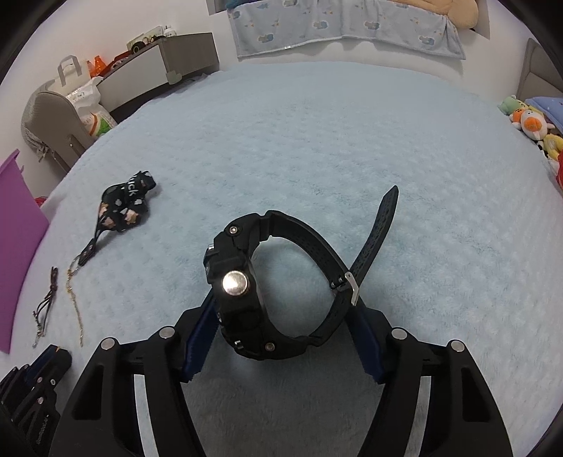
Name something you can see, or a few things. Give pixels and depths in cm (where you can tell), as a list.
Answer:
- blanket (317, 141): 21.8 cm
- watch (274, 292): 12.1 cm
- purple bin (18, 246)

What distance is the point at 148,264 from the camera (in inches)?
5.71

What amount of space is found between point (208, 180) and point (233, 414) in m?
0.192

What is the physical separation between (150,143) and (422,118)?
18.44 inches

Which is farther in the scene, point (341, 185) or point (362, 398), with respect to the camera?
point (341, 185)

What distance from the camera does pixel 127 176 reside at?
0.246 meters

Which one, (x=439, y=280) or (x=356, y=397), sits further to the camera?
(x=439, y=280)

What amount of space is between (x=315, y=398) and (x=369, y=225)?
114 millimetres

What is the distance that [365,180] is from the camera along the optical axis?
171 millimetres

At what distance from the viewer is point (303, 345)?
0.086 meters

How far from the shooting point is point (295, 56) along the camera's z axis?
75.8cm

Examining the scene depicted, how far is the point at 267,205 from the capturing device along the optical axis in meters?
0.164

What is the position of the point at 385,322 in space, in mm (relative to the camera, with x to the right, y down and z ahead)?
(45, 36, 82)

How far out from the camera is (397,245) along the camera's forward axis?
0.130m

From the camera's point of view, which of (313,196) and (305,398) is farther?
(313,196)

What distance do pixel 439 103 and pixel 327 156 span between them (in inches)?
16.58

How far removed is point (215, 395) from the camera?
0.088 metres

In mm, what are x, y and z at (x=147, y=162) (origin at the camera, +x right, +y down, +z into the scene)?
(-199, -113, 257)
